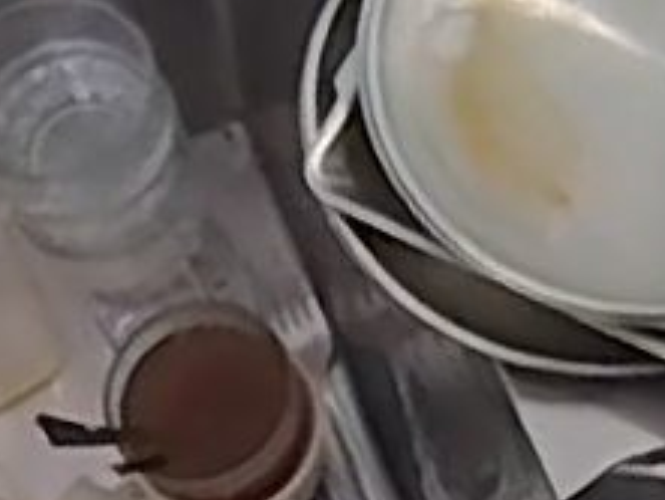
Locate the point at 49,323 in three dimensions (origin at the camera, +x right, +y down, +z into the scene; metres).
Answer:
(-0.133, 0.035, 0.810)

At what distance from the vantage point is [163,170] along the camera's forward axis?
72.4 cm

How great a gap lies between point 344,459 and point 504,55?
30.6 cm

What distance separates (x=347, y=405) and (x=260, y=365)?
9.3cm

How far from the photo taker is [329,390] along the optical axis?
768 millimetres

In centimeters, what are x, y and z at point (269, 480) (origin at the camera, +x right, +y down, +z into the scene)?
(-2.5, 9.2, 68.4)

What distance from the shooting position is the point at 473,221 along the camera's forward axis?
1.551 feet

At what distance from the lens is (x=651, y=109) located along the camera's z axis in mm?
502

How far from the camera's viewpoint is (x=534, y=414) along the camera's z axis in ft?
1.57

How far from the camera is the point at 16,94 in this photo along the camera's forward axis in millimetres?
736

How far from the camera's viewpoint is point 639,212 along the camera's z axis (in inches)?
18.88

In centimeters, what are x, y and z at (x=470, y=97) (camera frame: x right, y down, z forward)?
(4.0, -4.4, 49.4)

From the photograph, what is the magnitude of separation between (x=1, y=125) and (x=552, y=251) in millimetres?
336

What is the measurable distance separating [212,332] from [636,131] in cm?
24.7

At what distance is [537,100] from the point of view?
0.50 m

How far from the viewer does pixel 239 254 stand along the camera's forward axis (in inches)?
31.55

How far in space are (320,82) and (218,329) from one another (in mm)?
203
